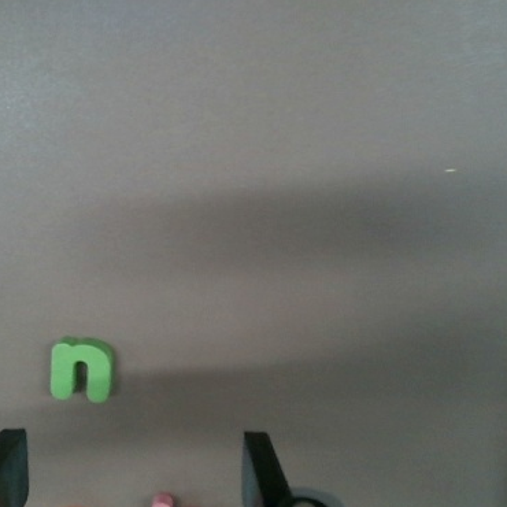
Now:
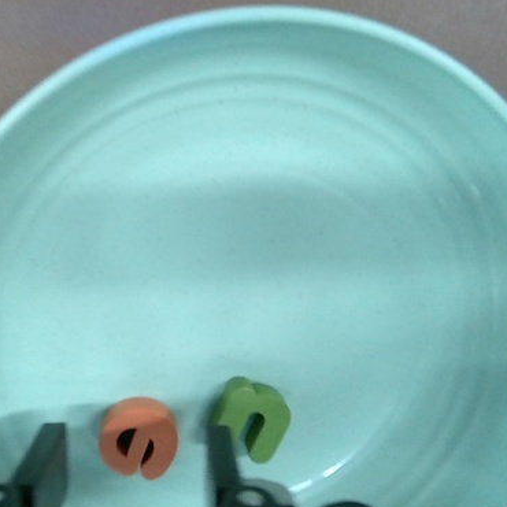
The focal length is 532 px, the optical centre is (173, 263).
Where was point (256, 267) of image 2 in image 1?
out of view
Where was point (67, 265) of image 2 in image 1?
out of view
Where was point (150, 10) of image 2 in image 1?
out of view
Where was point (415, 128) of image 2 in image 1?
out of view
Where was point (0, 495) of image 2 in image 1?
on the gripper
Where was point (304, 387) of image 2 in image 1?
out of view
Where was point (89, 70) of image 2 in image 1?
out of view
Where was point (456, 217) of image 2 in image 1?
out of view
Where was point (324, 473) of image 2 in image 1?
out of view
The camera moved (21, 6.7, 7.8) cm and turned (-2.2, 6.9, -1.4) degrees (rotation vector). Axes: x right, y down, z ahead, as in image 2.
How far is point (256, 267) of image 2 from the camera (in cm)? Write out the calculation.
In image 1: out of view, so can't triangulate
Depth by eye ≈ 16.6 cm
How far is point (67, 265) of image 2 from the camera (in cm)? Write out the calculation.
In image 1: out of view, so can't triangulate
Depth by eye ≈ 15.8 cm
